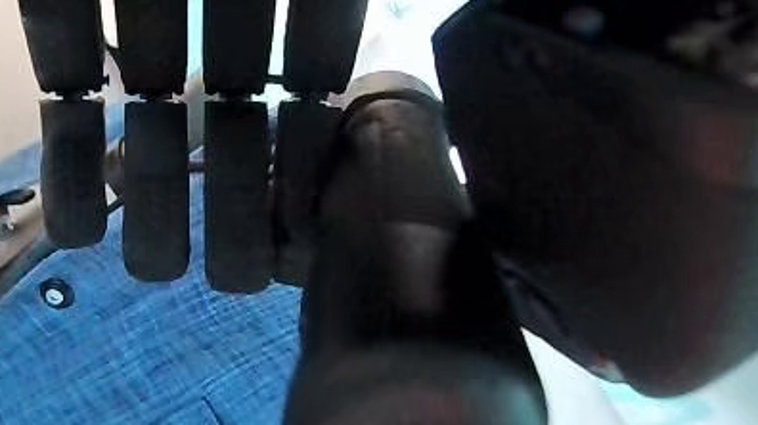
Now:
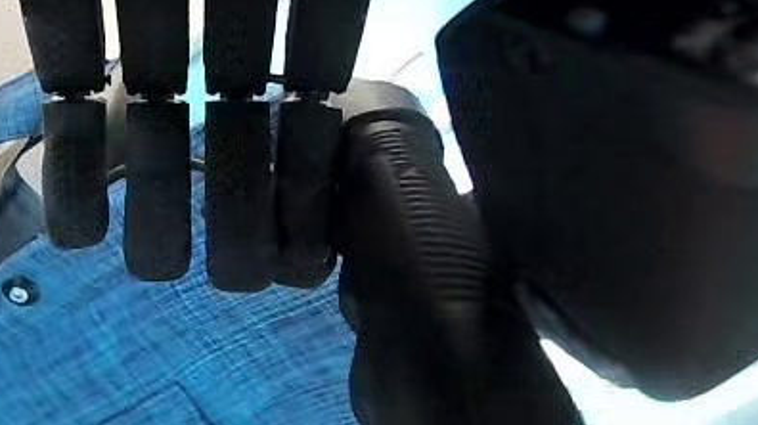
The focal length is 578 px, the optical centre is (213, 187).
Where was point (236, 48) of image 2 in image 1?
on the gripper
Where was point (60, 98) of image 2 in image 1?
on the gripper
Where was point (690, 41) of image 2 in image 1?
on the gripper
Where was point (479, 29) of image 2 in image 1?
on the gripper
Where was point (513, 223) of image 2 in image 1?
on the gripper
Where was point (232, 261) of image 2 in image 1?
on the gripper
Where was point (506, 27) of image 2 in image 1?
on the gripper
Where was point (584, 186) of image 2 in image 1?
on the gripper
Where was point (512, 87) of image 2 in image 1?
on the gripper
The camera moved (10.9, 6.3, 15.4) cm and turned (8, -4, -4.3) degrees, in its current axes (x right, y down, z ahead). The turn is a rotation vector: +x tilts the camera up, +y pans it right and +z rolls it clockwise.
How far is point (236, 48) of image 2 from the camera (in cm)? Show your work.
Same point in image 1: it moves with the camera, so can't triangulate
Depth ~ 10.5 cm
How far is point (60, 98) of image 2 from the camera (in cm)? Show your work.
Same point in image 1: it moves with the camera, so can't triangulate
Depth ~ 11.7 cm
